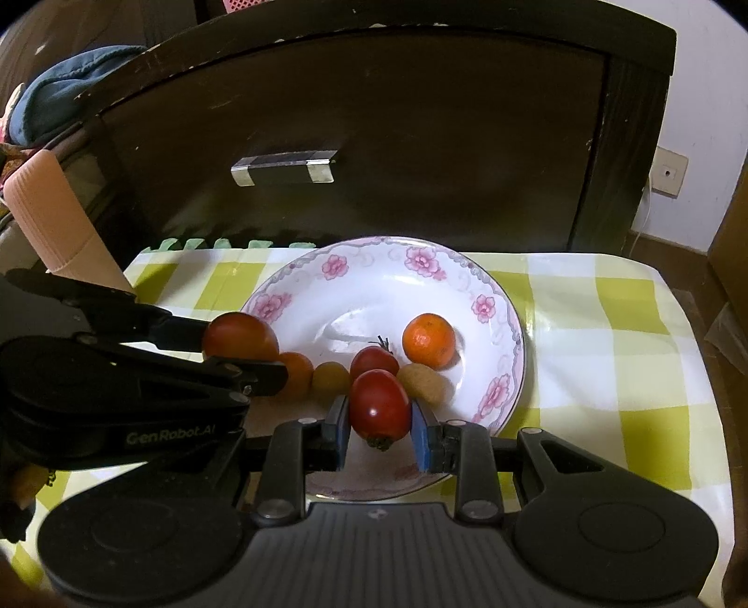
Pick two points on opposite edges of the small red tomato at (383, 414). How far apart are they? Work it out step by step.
Actual size: about 3.0 cm
Endpoints: (355, 380), (402, 438)
Size in pixels = sqrt((402 - 355)^2 + (438 - 380)^2) = 75 px
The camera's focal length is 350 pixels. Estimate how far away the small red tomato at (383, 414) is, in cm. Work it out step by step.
Distance from the camera = focal length * actual size / size in pixels = 350 * 3.0 / 75 = 14.0 cm
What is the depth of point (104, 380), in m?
0.075
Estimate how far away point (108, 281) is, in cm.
24.6
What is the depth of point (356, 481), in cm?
16.1
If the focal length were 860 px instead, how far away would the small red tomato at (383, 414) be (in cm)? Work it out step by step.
Distance from the camera = focal length * actual size / size in pixels = 860 * 3.0 / 75 = 34.4 cm
